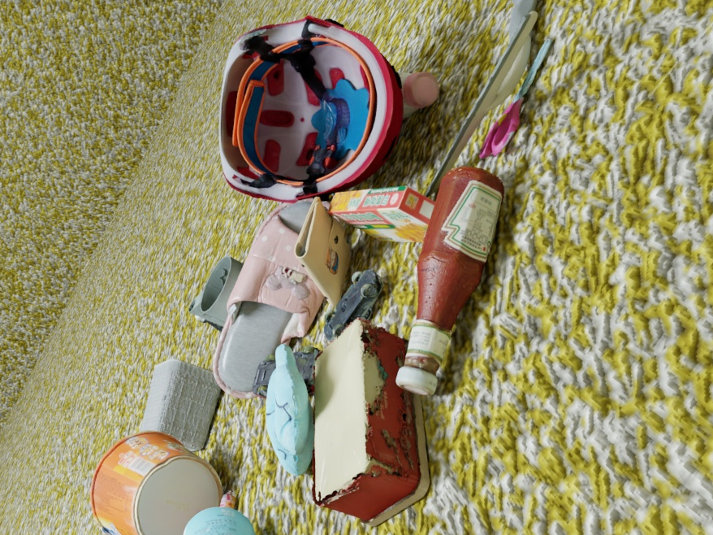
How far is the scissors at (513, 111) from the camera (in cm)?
72.2
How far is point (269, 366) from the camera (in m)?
0.835
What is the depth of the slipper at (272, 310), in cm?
93.0
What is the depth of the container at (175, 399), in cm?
109.6
